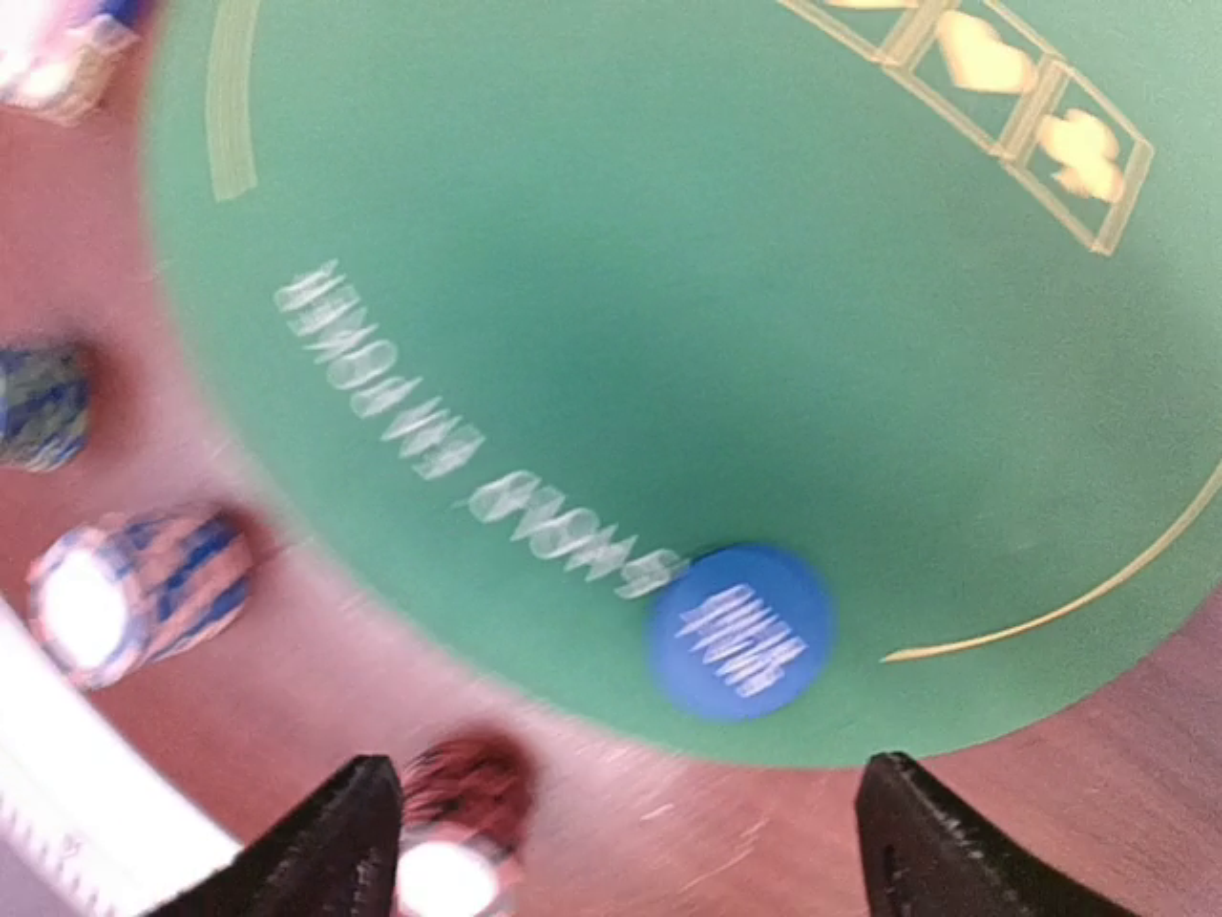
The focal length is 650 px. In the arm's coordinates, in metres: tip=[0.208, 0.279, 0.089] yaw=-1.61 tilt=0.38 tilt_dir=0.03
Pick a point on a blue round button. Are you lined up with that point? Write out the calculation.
Blue round button: pixel (745, 625)
Where the gripper would land: (637, 648)
Error right in the picture ≈ 0.029 m
Error up in the picture ≈ 0.006 m
Picture right, in the arm's axes = (cos(yaw), sin(yaw)) = (cos(-1.61), sin(-1.61)) = (-0.039, -0.999)
Picture up, in the arm's axes = (-sin(yaw), cos(yaw)) = (0.999, -0.039)
Move = error right × picture right + error up × picture up = 0.029 × (-0.039, -0.999) + 0.006 × (0.999, -0.039) = (0.005, -0.029) m
Target = tip + move = (0.208, 0.279) + (0.005, -0.029) = (0.213, 0.250) m
Distance to move = √(0.005² + (-0.029)²) = 0.029 m
Lined up (within 0.02 m)? 0.029 ≥ 0.02, so no
